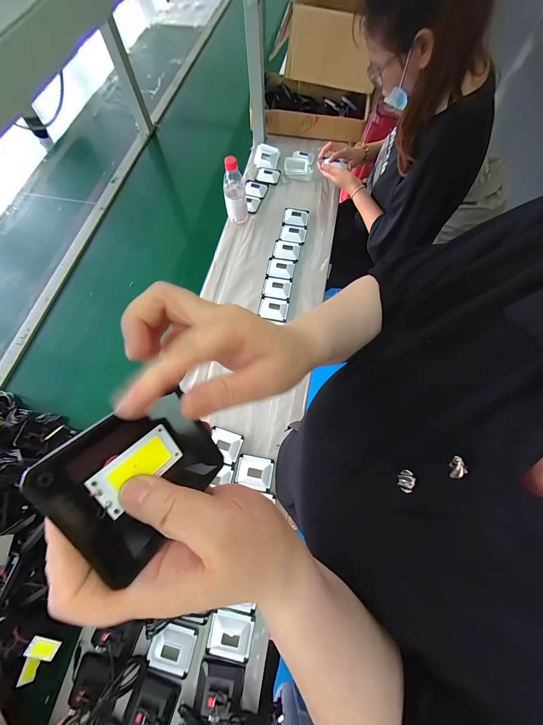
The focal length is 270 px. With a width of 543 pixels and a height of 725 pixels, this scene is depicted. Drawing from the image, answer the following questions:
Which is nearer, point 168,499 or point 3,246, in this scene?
point 168,499

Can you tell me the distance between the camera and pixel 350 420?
23.9 centimetres

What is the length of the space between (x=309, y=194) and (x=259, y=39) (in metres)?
0.370

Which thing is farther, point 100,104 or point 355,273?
point 100,104

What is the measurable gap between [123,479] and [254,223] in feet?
2.853

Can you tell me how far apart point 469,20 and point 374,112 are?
1.165m

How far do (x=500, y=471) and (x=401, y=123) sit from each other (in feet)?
2.565

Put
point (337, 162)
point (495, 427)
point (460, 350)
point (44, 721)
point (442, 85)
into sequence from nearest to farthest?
point (495, 427)
point (460, 350)
point (44, 721)
point (442, 85)
point (337, 162)

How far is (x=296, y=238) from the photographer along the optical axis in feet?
2.739

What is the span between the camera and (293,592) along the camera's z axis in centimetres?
14.9

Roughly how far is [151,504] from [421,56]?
2.960 ft

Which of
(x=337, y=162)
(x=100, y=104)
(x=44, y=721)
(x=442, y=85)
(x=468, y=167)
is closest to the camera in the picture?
(x=44, y=721)

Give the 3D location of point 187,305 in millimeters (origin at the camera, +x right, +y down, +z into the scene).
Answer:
(-52, -35, 163)

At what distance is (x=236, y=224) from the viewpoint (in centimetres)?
85.0

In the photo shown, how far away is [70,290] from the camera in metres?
0.777

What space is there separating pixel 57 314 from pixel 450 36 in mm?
1111

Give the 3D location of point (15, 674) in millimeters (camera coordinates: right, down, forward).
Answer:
(-454, 553, 471)

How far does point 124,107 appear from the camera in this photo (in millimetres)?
1161

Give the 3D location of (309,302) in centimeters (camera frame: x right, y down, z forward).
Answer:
(10.8, -17.3, 76.3)

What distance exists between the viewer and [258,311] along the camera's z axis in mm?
736

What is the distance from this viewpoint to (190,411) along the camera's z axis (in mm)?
139

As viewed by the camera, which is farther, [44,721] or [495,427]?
[44,721]

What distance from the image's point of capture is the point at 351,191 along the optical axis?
81.0 cm
